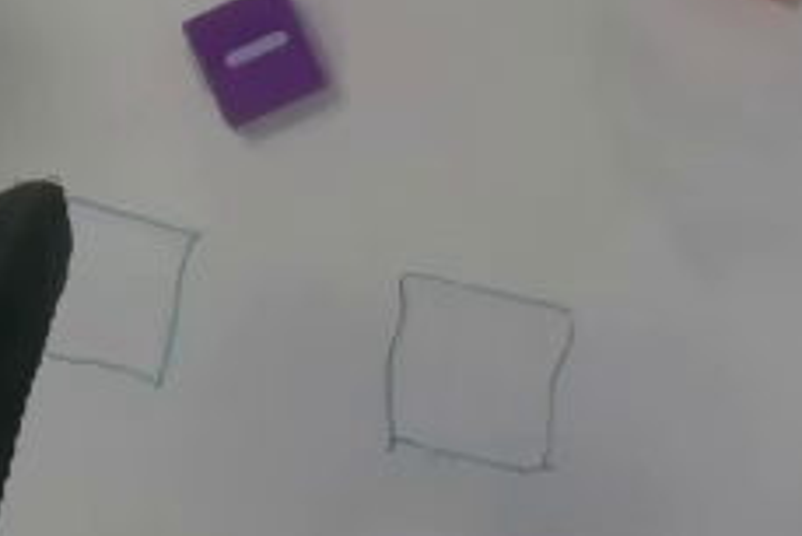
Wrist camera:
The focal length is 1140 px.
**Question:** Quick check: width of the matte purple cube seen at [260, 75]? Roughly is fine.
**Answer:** 3 cm

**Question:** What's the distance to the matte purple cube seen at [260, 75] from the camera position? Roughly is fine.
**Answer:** 31 cm

